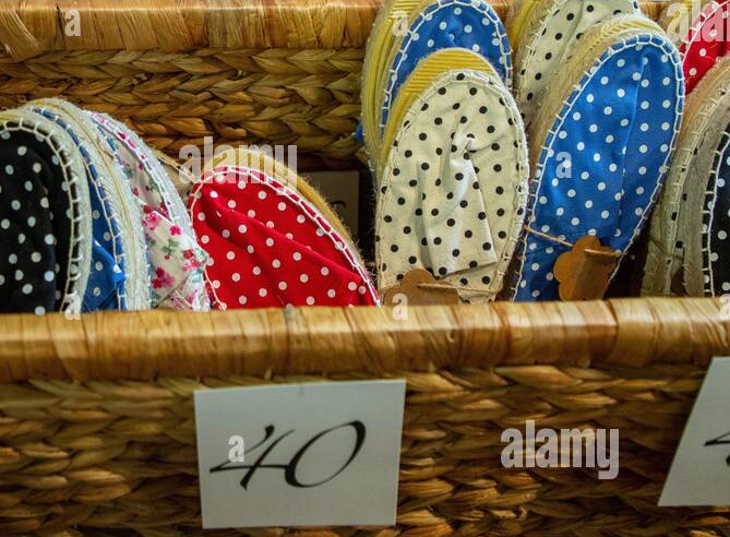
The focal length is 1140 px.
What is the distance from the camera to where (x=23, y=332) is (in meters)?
0.58

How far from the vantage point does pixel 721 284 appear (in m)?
0.85

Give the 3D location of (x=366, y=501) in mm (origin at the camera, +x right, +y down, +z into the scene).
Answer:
(0, 135, 674)

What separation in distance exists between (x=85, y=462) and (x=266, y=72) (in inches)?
20.1

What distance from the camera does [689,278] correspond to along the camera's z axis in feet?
2.86

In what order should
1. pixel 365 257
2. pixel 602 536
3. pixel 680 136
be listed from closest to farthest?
pixel 602 536 < pixel 680 136 < pixel 365 257

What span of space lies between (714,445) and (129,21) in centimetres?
59

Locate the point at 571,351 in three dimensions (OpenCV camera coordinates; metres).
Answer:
(0.11, 0.04, 0.64)

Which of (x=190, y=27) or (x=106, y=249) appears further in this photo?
(x=190, y=27)

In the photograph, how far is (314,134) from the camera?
108 cm

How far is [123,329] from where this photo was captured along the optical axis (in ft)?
1.93

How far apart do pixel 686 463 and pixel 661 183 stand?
270 mm

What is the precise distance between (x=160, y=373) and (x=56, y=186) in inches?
6.1

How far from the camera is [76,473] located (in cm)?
63

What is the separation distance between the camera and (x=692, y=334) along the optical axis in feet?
2.11

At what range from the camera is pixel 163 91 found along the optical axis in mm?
1032

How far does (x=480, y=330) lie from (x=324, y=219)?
0.87 feet

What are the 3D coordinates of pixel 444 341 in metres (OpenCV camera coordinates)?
(0.04, 0.04, 0.62)

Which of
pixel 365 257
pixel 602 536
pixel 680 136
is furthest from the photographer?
pixel 365 257

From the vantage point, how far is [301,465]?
2.12 feet

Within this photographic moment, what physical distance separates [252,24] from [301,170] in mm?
160

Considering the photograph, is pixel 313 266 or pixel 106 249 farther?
pixel 313 266

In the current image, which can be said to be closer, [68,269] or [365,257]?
[68,269]
